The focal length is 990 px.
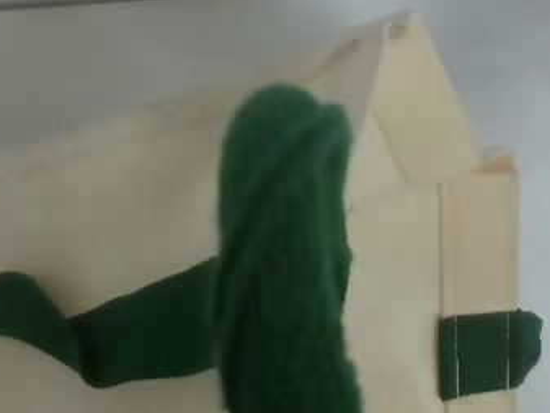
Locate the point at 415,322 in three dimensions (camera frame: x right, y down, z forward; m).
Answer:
(0.067, 0.055, 0.470)

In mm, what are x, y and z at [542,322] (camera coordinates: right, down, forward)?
(136, 59, 499)

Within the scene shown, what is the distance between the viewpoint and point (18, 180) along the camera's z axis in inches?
19.00

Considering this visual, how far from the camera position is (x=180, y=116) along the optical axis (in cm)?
48.2

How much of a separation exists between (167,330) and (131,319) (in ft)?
0.06

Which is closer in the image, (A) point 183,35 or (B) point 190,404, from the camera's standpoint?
(B) point 190,404

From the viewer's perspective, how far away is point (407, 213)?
48.2cm

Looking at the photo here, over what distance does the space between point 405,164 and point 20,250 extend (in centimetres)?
18.9

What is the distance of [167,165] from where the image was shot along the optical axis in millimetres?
474

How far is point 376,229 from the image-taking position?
0.47 meters

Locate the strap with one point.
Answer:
[289, 324]

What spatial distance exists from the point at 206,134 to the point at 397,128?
0.09m

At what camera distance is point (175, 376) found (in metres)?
0.44

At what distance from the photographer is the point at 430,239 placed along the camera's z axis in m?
0.48

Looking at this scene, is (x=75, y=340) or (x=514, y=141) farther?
(x=514, y=141)

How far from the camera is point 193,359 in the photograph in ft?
1.43

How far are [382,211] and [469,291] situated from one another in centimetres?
5.9
